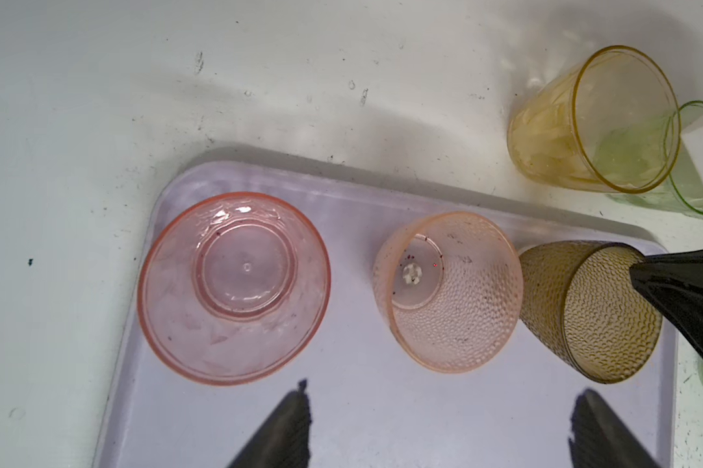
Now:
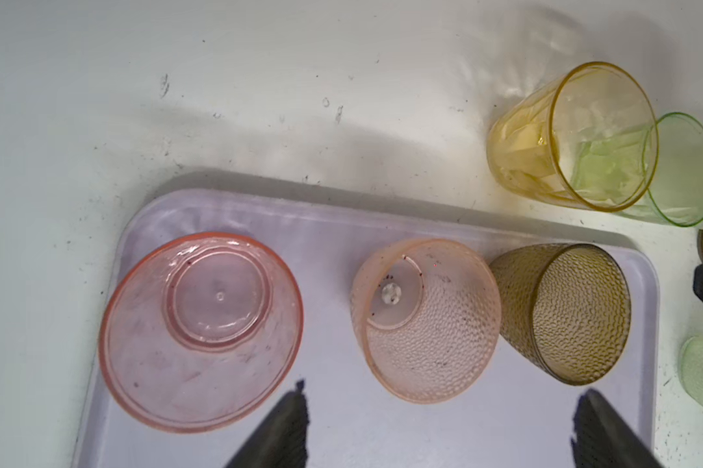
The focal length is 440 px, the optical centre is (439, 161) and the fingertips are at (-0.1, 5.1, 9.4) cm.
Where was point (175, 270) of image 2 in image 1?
[205, 240]
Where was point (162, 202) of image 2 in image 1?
[194, 173]
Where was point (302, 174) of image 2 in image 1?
[327, 153]
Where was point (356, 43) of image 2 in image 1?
[381, 29]
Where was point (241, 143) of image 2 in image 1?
[270, 121]
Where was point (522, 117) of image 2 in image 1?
[544, 102]
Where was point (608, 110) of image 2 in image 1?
[630, 96]
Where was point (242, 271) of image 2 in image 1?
[267, 244]
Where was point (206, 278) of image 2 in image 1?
[234, 249]
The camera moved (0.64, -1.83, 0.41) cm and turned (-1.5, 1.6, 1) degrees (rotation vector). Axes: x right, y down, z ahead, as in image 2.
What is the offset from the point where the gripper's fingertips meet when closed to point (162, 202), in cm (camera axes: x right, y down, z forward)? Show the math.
Same point in image 1: (194, 173)
Lens distortion: small
With the camera's turn undone = (194, 173) rotated by (1.5, -1.6, -1) degrees = (178, 166)
Disparity in y = 166 - 202 = -36 px
Pixels from centre = 166 - 161 = 5 px
Depth = (focal length * move down - pixels from centre * move ahead) / disparity = (440 * (-1.83) - 5 * 0.41) / (-36) = (-805.2 - 2.05) / (-36) = -807.25 / (-36) = 22.4 cm
Right of the camera = (x - centre x) * depth / focal length = (162 - 439) * 22.4 / 440 = -14.1 cm
Down from the camera = (y - centre y) * depth / focal length = (202 - 161) * 22.4 / 440 = 2.1 cm
Offset = (right, down, depth) - fingertips = (-14.1, 2.1, 22.4) - (-0.1, 5.1, 9.4) = (-14.0, -3.0, 13.0) cm
Between the fingers? no
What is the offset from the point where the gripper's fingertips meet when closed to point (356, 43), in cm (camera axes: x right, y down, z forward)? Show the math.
Same point in image 1: (381, 29)
Lens distortion: small
With the camera's turn undone = (381, 29) rotated by (1.5, -1.6, -1) degrees = (365, 17)
Disparity in y = 17 - 43 = -26 px
Pixels from centre = 17 - 161 = -144 px
Depth = (focal length * move down - pixels from centre * move ahead) / disparity = (440 * (-1.83) - (-144) * 0.41) / (-26) = (-805.2 - (-59.04)) / (-26) = -746.16 / (-26) = 28.7 cm
Right of the camera: about -5.4 cm
Down from the camera: about -7.2 cm
Offset = (right, down, depth) - fingertips = (-5.4, -7.2, 28.7) - (-0.1, 5.1, 9.4) = (-5.3, -12.3, 19.3) cm
Between the fingers? no
